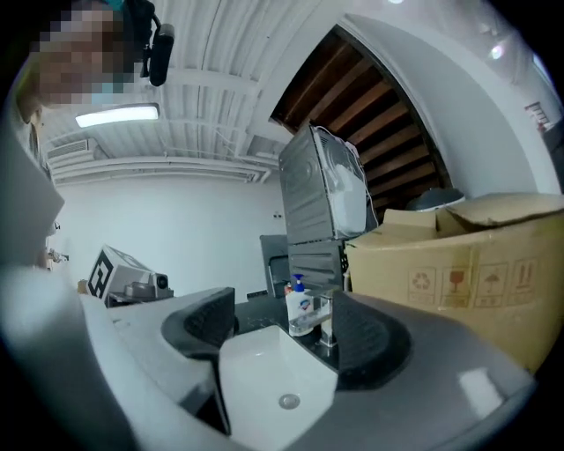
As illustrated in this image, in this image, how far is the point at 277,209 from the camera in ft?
9.173

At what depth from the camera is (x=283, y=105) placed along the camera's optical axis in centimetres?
140.3

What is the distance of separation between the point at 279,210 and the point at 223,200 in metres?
1.158

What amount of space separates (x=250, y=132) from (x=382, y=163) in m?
1.817

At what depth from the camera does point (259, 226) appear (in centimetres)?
249.8

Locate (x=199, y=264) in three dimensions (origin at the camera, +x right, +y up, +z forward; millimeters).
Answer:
(-1318, -625, 1842)

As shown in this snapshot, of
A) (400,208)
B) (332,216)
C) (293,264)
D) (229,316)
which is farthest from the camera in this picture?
(400,208)

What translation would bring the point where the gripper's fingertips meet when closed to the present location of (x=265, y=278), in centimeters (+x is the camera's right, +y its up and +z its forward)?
(-31.7, -91.8, 217.8)

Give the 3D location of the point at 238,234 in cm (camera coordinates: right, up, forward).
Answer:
(-79.6, -17.4, 226.6)

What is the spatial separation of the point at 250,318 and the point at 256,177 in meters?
2.468

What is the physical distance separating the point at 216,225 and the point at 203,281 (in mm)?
929

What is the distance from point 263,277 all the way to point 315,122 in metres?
2.308

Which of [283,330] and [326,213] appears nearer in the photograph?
[283,330]

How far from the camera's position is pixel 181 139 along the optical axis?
159.0 cm

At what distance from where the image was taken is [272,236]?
2398 mm

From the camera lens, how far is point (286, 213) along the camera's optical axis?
3.578 feet

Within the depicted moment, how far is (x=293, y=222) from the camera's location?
100.4cm

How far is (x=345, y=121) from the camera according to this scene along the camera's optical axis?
1197 millimetres

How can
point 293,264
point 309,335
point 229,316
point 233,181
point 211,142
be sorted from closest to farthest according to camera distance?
point 229,316 < point 309,335 < point 293,264 < point 211,142 < point 233,181

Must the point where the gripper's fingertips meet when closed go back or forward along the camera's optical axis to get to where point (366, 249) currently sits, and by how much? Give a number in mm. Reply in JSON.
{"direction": "forward", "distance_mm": 154}

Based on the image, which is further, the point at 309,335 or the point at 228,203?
the point at 228,203

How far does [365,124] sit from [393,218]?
1341 millimetres

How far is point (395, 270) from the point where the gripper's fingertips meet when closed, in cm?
23.9

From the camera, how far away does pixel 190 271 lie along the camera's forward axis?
5.745 feet

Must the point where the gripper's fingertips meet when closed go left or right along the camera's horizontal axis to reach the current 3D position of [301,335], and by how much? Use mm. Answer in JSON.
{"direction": "right", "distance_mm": 65}

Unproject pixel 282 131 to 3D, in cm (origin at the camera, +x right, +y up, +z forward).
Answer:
(-1.8, 128.3, 161.3)

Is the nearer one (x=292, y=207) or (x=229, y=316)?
(x=229, y=316)
